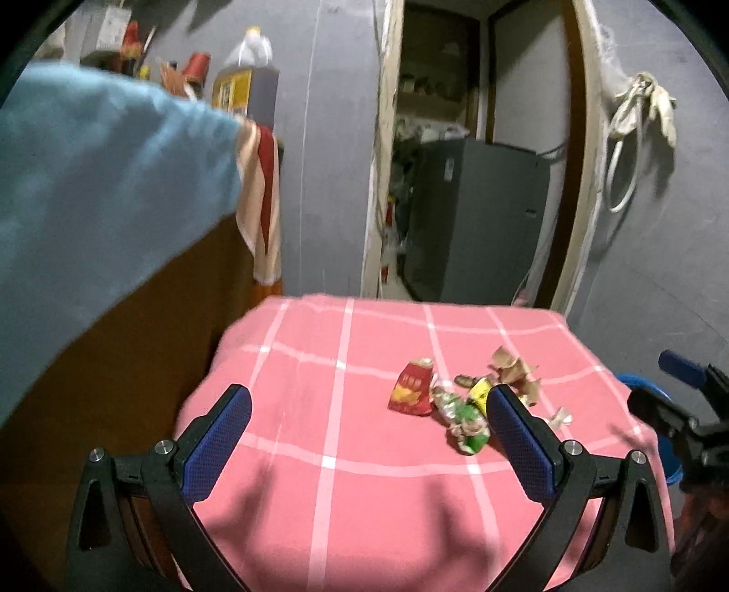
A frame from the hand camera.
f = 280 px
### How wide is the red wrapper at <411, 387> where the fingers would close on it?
about 1.2 inches

